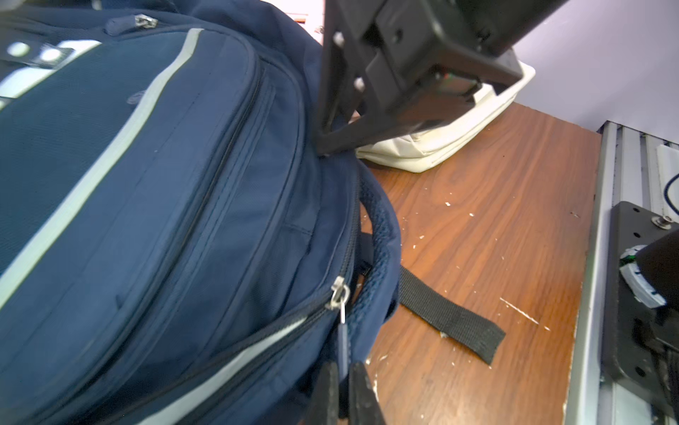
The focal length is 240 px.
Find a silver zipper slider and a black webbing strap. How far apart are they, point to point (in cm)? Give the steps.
Silver zipper slider: at (147, 22), depth ≈ 19.4 cm
Black webbing strap: at (460, 323), depth ≈ 16.9 cm
Gap across the image ≈ 32.9 cm
Depth gap = 19.4 − 16.9 = 2.5 cm
Total distance = √(gap across the image² + depth gap²) = √(32.9² + 2.5²) = 33.0 cm
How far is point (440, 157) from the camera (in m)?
0.251
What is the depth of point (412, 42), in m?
0.075
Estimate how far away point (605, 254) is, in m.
0.218
